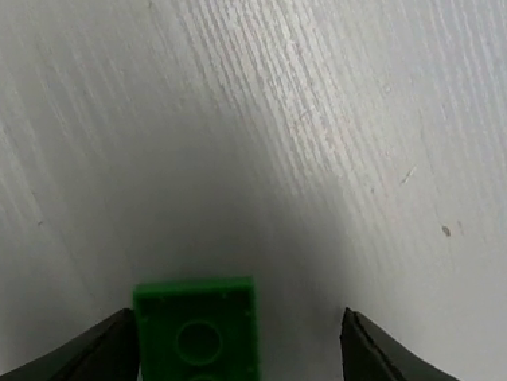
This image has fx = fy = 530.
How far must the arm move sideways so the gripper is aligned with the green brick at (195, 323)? Maybe 0.01 metres to the left.
